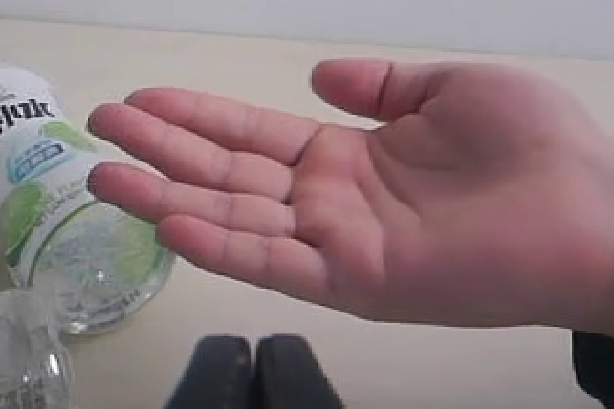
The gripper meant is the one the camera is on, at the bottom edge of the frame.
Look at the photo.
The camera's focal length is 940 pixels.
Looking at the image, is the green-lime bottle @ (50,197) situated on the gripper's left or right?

Easy: left.

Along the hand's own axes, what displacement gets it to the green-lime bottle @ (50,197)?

You'd move 77 mm left, 84 mm down and 252 mm forward.

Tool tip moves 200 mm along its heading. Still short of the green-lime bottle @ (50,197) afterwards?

yes

